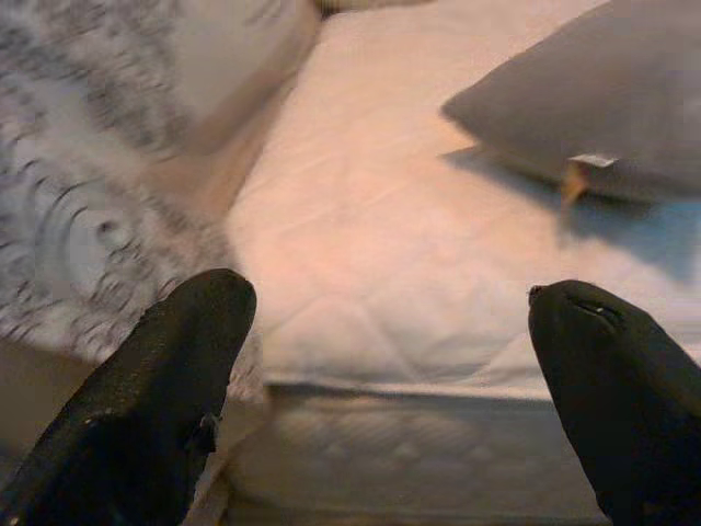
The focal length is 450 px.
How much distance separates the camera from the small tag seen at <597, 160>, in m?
0.350 m

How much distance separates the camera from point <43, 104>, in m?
0.352 m

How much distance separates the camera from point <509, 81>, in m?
0.431 m

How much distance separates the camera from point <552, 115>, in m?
0.387 m

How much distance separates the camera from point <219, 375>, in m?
0.086 m

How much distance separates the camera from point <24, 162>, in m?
0.273 m

